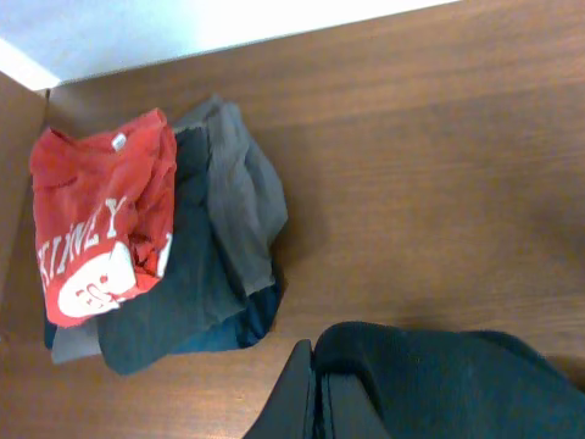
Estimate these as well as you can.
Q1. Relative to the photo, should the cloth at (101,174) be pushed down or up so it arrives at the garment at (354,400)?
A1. down

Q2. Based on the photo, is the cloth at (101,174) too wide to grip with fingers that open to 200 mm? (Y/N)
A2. N

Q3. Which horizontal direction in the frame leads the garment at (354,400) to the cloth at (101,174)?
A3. left

